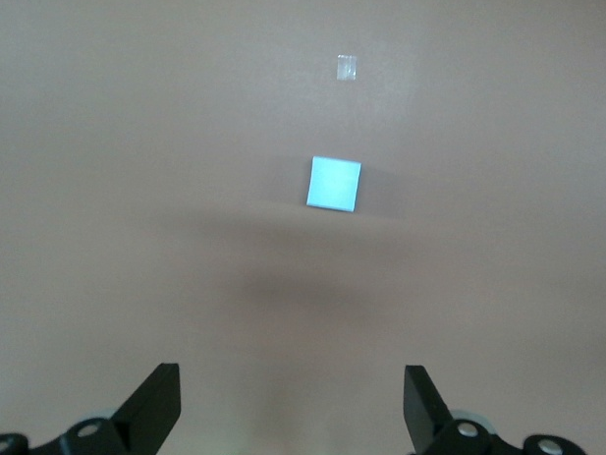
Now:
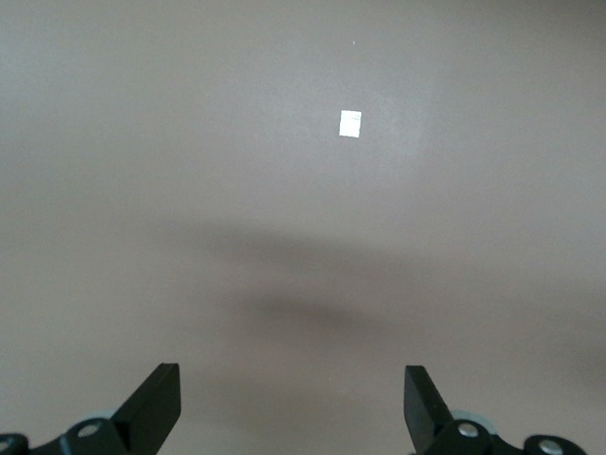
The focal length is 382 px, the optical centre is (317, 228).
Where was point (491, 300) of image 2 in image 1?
[479, 224]
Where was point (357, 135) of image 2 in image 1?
[353, 78]
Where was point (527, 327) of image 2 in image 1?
[511, 247]
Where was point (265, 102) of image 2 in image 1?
[268, 51]
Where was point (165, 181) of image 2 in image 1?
[179, 130]
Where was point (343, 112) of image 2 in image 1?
[340, 57]
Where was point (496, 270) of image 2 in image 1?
[482, 197]
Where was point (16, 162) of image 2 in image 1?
[38, 119]
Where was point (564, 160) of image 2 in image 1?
[541, 93]
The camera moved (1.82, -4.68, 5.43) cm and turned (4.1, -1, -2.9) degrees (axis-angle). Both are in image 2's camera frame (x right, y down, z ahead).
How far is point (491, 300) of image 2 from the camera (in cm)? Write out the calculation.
Match in image 1: (479, 224)
Lens distortion: small
Corrected for the turn = (479, 224) rotated by (-4.1, 1, 2.9) degrees = (487, 260)
Parallax in y = 260 - 300 = -40 px
Pixels from centre = 260 - 228 = 32 px
Depth = (focal length × move down - pixels from centre × move ahead) / parallax = (382 × (-4.68) - 32 × 5.43) / (-40) = (-1787.76 - 173.76) / (-40) = -1961.52 / (-40) = 49.0 cm
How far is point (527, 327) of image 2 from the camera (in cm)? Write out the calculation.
Match in image 1: (511, 247)
Lens distortion: small
Corrected for the turn = (511, 247) rotated by (-4.1, 1, 2.9) degrees = (519, 285)
Parallax in y = 285 - 327 = -42 px
Pixels from centre = 285 - 228 = 57 px
Depth = (focal length × move down - pixels from centre × move ahead) / parallax = (382 × (-4.68) - 57 × 5.43) / (-42) = (-1787.76 - 309.51) / (-42) = -2097.27 / (-42) = 49.9 cm
